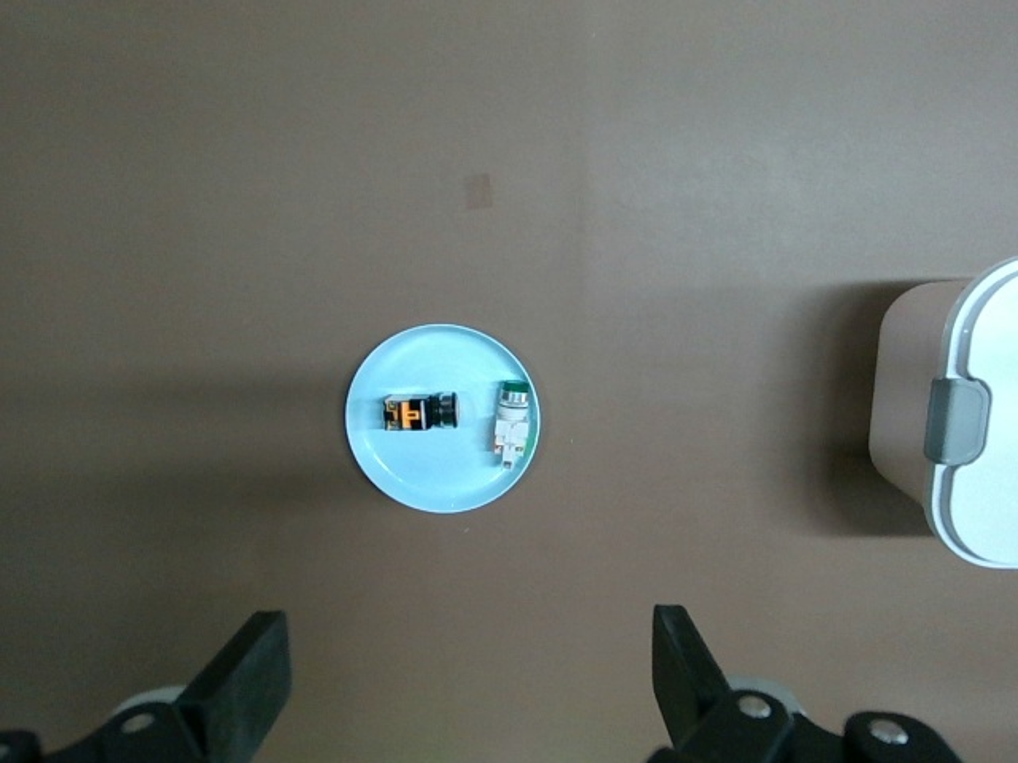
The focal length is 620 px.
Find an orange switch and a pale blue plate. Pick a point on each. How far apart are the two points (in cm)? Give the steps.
Orange switch: at (419, 414), depth ≈ 57.1 cm
Pale blue plate: at (446, 477), depth ≈ 61.5 cm
Offset in the image plane ≈ 6.8 cm
Depth offset = 61.5 − 57.1 = 4.4 cm
Distance = √(offset in the image plane² + depth offset²) = √(6.8² + 4.4²) = 8.1 cm
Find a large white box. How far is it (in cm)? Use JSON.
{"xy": [974, 417], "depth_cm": 44.8}
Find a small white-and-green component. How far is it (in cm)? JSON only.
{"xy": [509, 426], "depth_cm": 57.1}
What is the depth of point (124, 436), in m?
0.610
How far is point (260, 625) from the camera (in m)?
0.140
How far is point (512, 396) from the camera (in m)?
0.573
